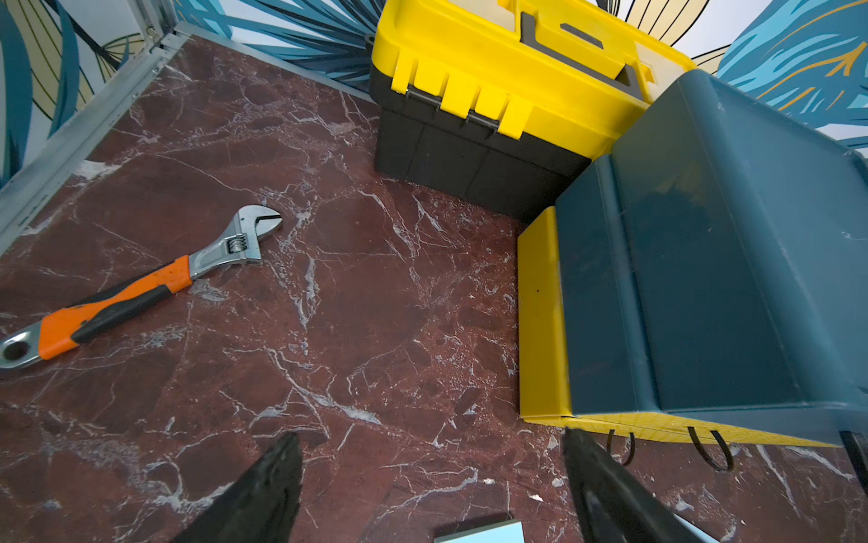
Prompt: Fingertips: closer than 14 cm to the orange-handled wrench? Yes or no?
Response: no

